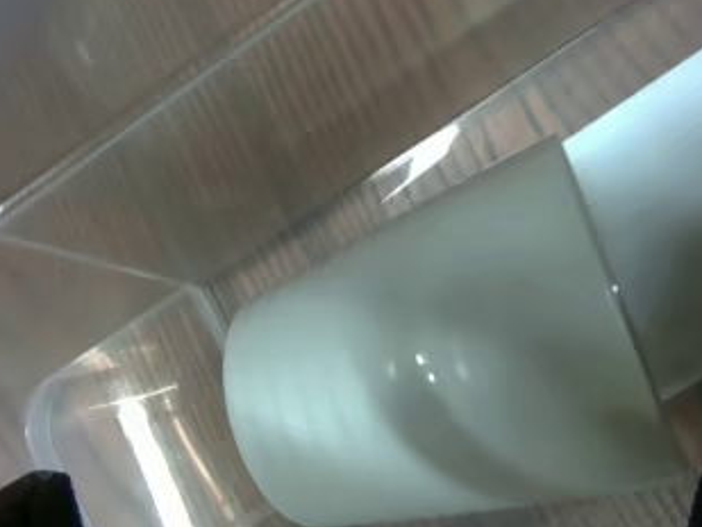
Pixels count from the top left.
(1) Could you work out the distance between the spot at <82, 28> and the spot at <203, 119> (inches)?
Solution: 2.0 inches
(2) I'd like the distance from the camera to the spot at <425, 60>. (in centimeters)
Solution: 21.8 centimeters
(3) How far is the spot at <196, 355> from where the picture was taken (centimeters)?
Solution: 23.0 centimeters
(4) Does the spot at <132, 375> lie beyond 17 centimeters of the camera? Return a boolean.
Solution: true
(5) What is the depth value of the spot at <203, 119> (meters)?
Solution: 0.161 meters
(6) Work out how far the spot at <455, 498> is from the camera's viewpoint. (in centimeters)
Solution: 15.0 centimeters
